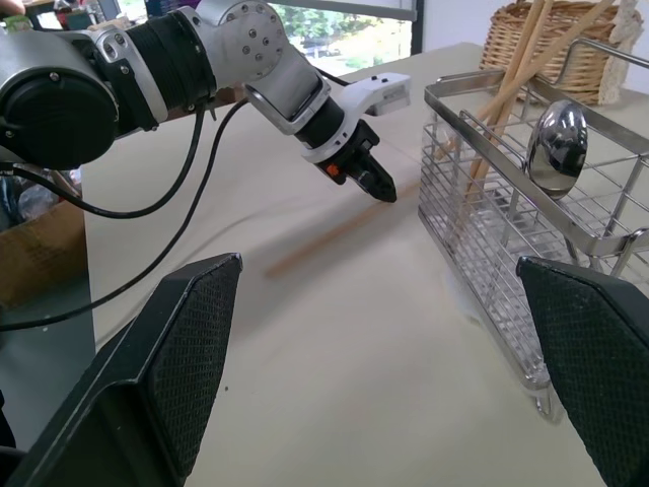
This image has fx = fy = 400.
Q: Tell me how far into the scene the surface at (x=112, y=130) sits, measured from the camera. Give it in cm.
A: 23.5
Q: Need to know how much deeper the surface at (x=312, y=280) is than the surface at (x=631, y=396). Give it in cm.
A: 29.2
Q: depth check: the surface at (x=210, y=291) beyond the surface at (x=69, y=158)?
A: no
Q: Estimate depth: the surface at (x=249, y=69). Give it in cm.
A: 28.8
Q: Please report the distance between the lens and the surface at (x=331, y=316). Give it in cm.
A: 32.4
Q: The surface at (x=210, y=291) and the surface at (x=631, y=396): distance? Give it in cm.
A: 7.4
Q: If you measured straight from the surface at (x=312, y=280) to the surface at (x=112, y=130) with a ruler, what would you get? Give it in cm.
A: 19.4
